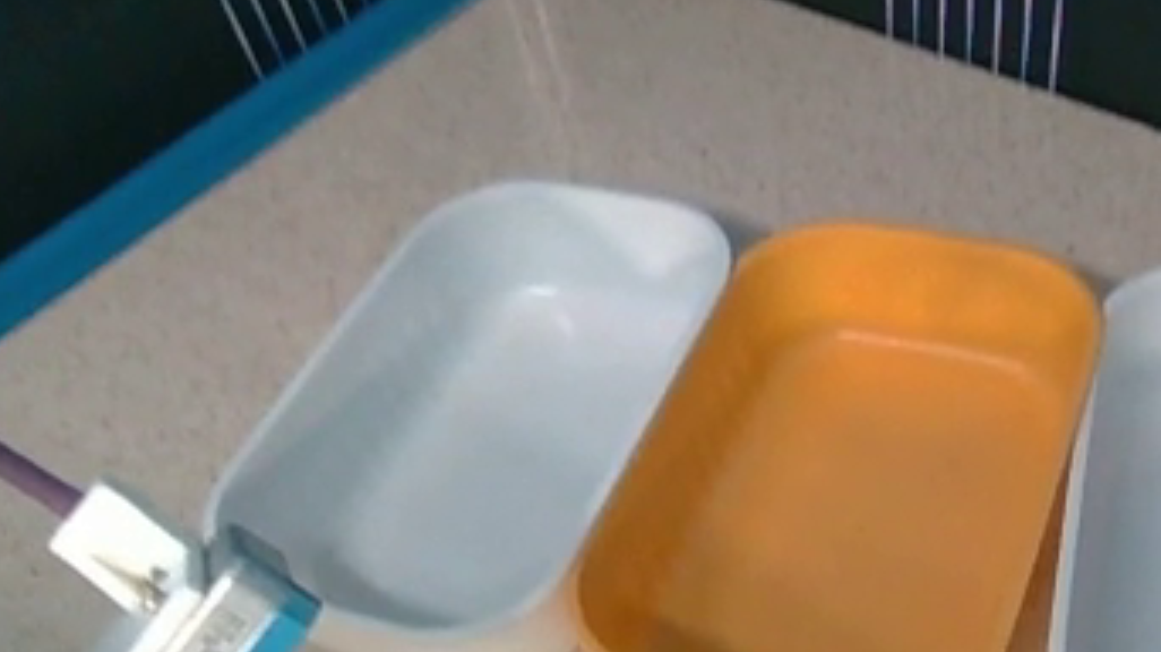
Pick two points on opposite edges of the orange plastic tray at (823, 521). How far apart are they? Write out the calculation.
Physical size ≈ 16.3 cm
Edge pixels: (656, 418), (1033, 553)
Apparent size = sqrt((1033 - 656)^2 + (553 - 418)^2) = 400 px
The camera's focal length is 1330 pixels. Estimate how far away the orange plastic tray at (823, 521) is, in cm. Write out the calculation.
Distance = focal length * physical size / apparent size = 1330 * 16.3 / 400 = 54.2 cm
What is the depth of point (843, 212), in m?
0.699
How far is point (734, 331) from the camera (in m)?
0.586
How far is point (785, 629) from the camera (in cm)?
53.6
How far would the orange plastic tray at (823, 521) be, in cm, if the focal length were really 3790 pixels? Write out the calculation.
Distance = focal length * physical size / apparent size = 3790 * 16.3 / 400 = 154.4 cm
